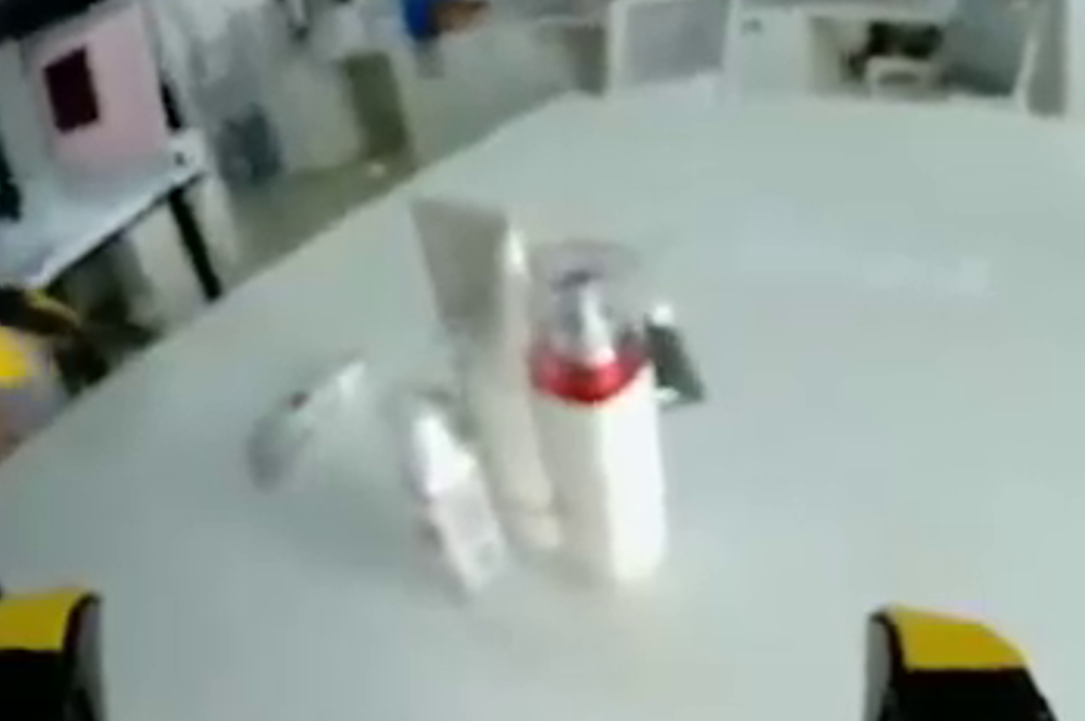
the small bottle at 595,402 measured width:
4.8 centimetres.
